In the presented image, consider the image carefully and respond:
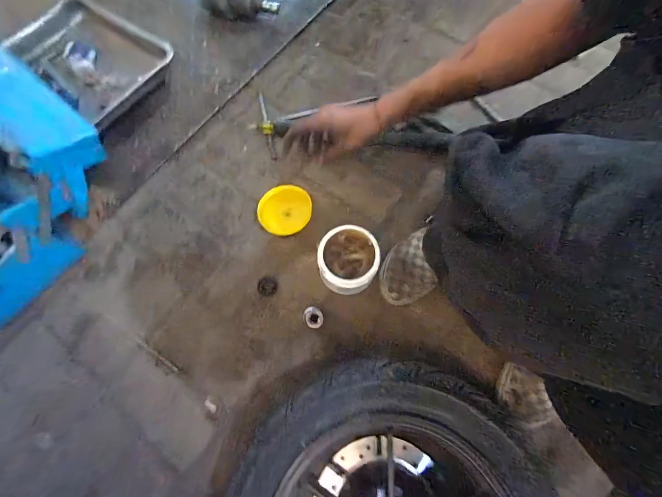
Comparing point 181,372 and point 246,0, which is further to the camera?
point 246,0

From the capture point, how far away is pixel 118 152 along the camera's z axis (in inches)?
24.80

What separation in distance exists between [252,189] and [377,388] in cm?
44.7

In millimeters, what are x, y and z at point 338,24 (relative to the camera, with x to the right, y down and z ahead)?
(19, -572, 736)

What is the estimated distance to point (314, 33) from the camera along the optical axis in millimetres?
731

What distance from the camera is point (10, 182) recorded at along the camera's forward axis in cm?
49.6

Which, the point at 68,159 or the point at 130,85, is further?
the point at 130,85

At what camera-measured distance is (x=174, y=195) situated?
1.972ft

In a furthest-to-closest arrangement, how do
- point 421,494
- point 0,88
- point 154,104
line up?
1. point 154,104
2. point 0,88
3. point 421,494

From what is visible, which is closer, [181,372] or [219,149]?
[181,372]

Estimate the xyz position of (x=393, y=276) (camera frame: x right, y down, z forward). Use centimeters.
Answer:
(10.8, 4.8, 49.9)

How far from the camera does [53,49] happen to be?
69.1 cm

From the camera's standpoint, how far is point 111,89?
0.68m

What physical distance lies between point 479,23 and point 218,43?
654 mm

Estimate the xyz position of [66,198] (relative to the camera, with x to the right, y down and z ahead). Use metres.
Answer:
(-0.449, -0.084, 0.488)

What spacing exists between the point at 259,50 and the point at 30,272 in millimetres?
707

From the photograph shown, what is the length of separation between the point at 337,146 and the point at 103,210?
20.22 inches

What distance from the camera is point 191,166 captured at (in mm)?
627

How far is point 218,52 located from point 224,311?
25.33 inches

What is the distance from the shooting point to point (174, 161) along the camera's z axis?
628 mm

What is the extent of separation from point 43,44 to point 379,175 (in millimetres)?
863

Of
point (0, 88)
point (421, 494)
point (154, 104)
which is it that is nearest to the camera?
point (421, 494)

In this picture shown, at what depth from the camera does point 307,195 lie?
58.7cm
